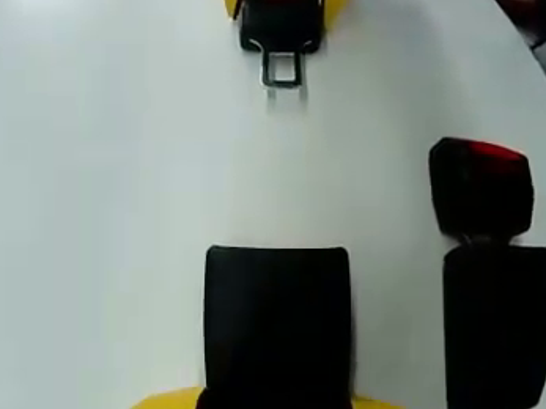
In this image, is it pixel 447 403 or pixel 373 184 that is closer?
pixel 447 403

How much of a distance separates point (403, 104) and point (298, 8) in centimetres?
8.7

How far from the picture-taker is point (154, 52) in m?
0.196

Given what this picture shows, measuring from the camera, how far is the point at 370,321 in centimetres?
13.7

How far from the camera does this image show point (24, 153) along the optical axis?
0.549 ft

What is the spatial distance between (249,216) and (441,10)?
0.252 meters

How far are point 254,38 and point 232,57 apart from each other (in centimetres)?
1.9

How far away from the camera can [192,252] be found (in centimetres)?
14.7

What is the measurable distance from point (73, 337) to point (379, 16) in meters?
0.286

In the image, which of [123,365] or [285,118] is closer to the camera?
[123,365]

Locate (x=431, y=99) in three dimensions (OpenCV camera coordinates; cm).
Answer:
(9.9, -6.7, 18.6)

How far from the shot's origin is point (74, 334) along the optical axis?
0.130m

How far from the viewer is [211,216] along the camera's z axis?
153 mm

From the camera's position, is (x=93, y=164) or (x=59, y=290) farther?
(x=93, y=164)

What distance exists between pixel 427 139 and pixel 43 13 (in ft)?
1.158

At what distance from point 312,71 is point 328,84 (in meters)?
0.013

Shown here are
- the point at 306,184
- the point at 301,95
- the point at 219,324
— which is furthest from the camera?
the point at 301,95

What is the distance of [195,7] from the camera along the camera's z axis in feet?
0.710

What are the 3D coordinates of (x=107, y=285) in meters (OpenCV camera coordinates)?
(-0.078, 0.037, 0.140)

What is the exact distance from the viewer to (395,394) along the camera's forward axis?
0.124 meters

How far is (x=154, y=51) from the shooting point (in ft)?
0.646

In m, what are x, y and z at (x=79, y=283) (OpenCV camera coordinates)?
(-0.094, 0.037, 0.139)

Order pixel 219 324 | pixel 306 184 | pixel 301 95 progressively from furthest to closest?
pixel 301 95, pixel 306 184, pixel 219 324
